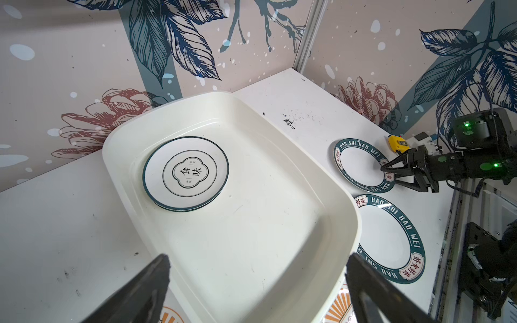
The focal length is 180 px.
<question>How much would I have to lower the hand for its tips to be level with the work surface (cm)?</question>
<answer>28.0</answer>
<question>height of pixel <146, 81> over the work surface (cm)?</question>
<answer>10.3</answer>
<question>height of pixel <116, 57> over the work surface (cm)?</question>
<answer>16.4</answer>
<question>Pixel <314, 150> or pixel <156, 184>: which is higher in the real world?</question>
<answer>pixel <156, 184></answer>
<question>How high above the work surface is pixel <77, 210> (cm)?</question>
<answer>0.0</answer>
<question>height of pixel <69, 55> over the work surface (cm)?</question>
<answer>18.2</answer>
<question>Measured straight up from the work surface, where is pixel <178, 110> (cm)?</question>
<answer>7.5</answer>
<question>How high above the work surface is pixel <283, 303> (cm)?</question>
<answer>1.6</answer>
